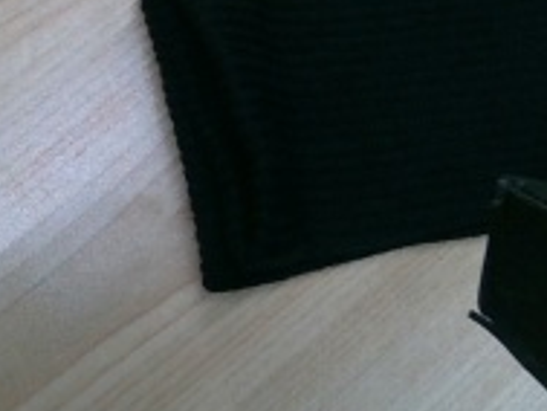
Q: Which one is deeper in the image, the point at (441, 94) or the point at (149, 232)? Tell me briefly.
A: Probably the point at (441, 94).
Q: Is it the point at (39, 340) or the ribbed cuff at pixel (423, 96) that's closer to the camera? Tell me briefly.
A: The closer one is the point at (39, 340).
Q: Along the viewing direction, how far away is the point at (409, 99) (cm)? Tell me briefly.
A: 15.9 cm or so.
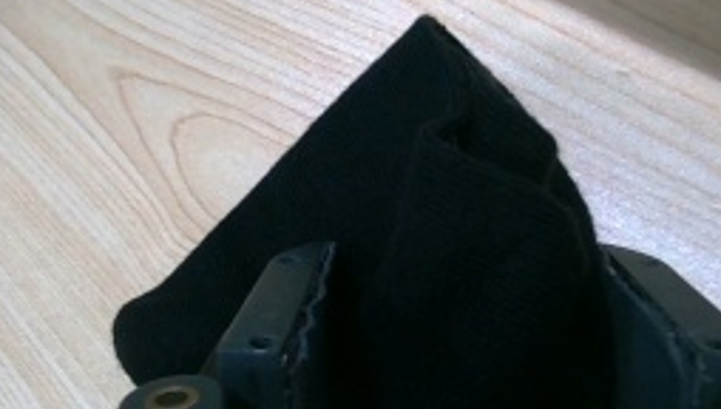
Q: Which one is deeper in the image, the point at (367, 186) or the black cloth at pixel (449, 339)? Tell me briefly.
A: Probably the point at (367, 186).
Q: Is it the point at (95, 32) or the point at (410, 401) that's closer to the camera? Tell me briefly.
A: The closer one is the point at (410, 401).
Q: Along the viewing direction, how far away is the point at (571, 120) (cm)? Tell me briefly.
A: 12.3 cm or so.
